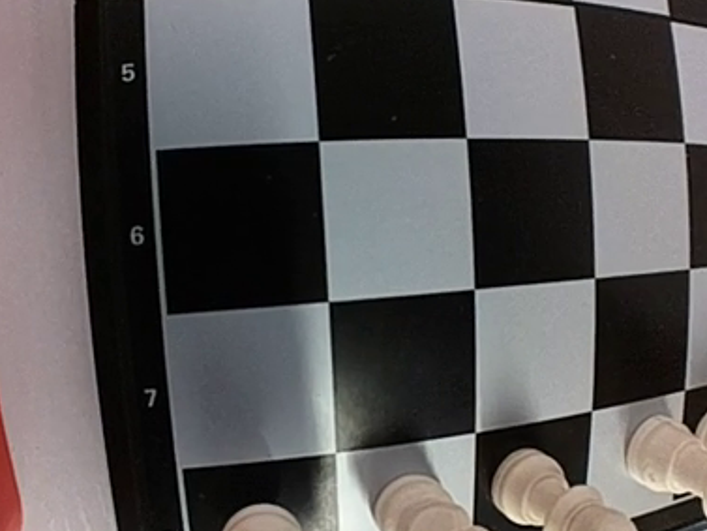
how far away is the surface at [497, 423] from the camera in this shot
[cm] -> Approx. 13.8 centimeters
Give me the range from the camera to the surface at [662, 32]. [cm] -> Approx. 14.4 centimeters
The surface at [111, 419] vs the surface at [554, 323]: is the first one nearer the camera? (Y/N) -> Y
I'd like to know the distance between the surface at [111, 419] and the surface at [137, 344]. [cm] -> Approx. 1.6 centimeters
